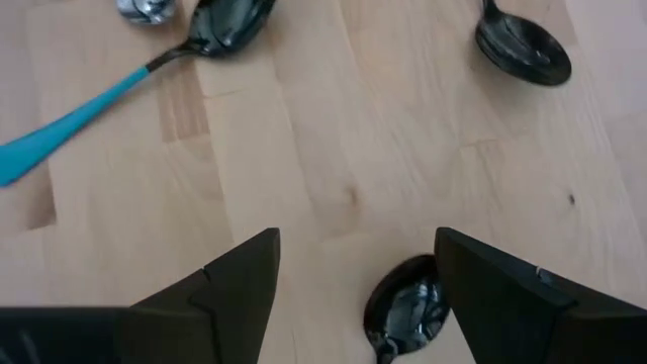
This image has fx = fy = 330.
Q: In the photo, does the light-blue handle appear to the left of the hand? Yes or no?
A: yes
Q: In the photo, does the black spoon at (x=518, y=44) appear to the left of the hand? Yes or no?
A: no
Q: In the photo, does the blue-handled spoon at (x=227, y=21) appear to the left of the hand? Yes or no?
A: yes
